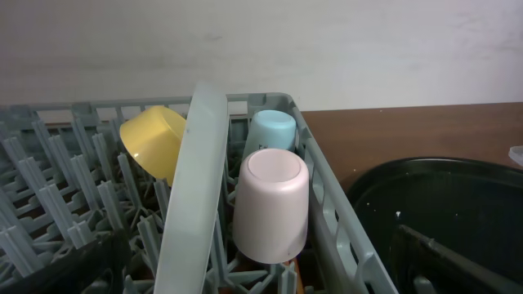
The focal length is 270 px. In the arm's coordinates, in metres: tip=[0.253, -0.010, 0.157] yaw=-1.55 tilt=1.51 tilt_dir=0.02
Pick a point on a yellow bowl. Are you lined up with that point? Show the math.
Yellow bowl: pixel (151, 133)
Where the gripper would land if lowered straight down: below the picture
Offset right in the picture ≈ -0.121 m
Offset up in the picture ≈ 0.194 m
Picture right, in the arm's axes = (cos(yaw), sin(yaw)) = (cos(-1.55), sin(-1.55)) = (0.021, -1.000)
Picture up, in the arm's axes = (-sin(yaw), cos(yaw)) = (1.000, 0.021)
Move = offset right · picture right + offset up · picture up = -0.121 · (0.021, -1.000) + 0.194 · (1.000, 0.021) = (0.191, 0.125) m
Goal = tip + move = (0.253, -0.010) + (0.191, 0.125) = (0.444, 0.115) m
Length of the move = √(0.191² + 0.125²) = 0.228 m
Lined up (within 0.02 m)? 0.228 ≥ 0.02, so no
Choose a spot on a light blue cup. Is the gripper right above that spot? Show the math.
Light blue cup: pixel (273, 125)
Where the gripper would land if lowered straight down: below the picture
Offset right in the picture ≈ 0.014 m
Offset up in the picture ≈ 0.228 m
Picture right, in the arm's axes = (cos(yaw), sin(yaw)) = (cos(-1.55), sin(-1.55)) = (0.021, -1.000)
Picture up, in the arm's axes = (-sin(yaw), cos(yaw)) = (1.000, 0.021)
Move = offset right · picture right + offset up · picture up = 0.014 · (0.021, -1.000) + 0.228 · (1.000, 0.021) = (0.228, -0.009) m
Goal = tip + move = (0.253, -0.010) + (0.228, -0.009) = (0.481, -0.019) m
Length of the move = √(0.228² + (-0.009)²) = 0.228 m
Lined up (within 0.02 m)? 0.228 ≥ 0.02, so no
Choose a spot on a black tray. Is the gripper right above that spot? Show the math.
Black tray: pixel (453, 197)
Where the gripper would land if lowered straight down: below the picture
Offset right in the picture ≈ 0.258 m
Offset up in the picture ≈ 0.211 m
Picture right, in the arm's axes = (cos(yaw), sin(yaw)) = (cos(-1.55), sin(-1.55)) = (0.021, -1.000)
Picture up, in the arm's axes = (-sin(yaw), cos(yaw)) = (1.000, 0.021)
Move = offset right · picture right + offset up · picture up = 0.258 · (0.021, -1.000) + 0.211 · (1.000, 0.021) = (0.216, -0.254) m
Goal = tip + move = (0.253, -0.010) + (0.216, -0.254) = (0.469, -0.264) m
Length of the move = √(0.216² + (-0.254)²) = 0.333 m
Lined up (within 0.02 m)? 0.333 ≥ 0.02, so no
